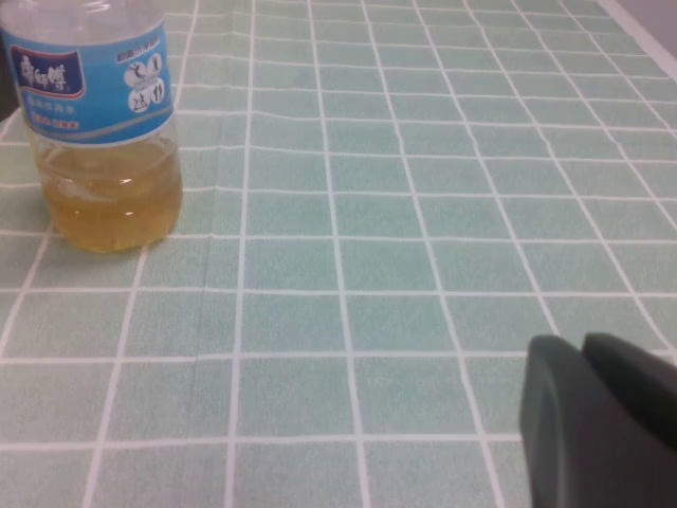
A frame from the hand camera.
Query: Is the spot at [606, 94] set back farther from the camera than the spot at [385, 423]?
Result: Yes
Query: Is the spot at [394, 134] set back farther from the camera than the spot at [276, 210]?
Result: Yes
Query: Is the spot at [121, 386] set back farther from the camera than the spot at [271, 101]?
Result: No
